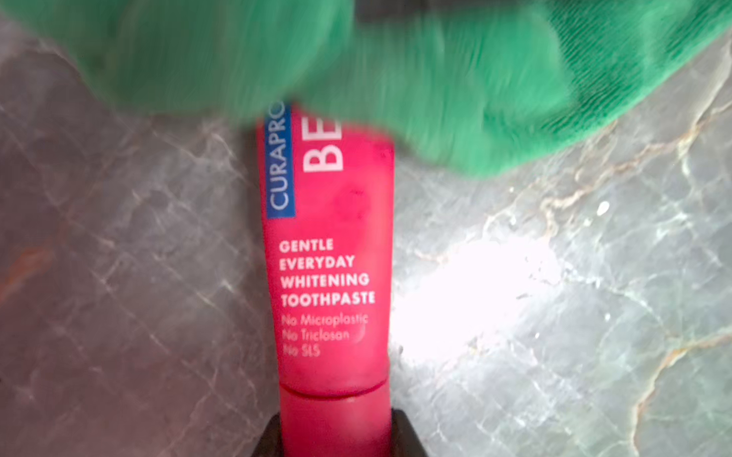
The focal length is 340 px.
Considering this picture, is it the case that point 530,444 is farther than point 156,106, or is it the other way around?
point 530,444

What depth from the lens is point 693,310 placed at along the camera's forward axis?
124 millimetres

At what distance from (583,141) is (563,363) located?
2.70 inches

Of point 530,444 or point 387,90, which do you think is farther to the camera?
point 530,444

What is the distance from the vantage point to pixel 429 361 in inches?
4.36

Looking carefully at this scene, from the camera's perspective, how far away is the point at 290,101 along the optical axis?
0.265 ft

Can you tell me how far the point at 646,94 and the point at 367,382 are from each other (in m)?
0.114

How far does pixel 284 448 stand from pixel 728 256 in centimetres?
15.5

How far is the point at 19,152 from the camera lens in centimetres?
8.8

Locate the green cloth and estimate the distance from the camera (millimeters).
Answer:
[458, 97], 92 millimeters

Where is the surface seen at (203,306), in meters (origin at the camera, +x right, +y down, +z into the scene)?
(-0.050, 0.022, 0.099)

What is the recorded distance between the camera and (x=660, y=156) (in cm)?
11.8

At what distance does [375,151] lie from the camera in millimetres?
83

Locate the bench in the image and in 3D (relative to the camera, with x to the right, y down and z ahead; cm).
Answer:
[69, 252], at (-8.8, 0.7, 9.2)

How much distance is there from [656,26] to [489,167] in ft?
0.191

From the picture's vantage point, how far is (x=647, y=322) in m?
0.122

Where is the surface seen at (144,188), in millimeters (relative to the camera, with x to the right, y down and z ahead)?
(-65, -11, 94)

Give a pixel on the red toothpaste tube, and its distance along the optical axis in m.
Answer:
[328, 274], 0.078 m

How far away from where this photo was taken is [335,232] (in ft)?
0.259
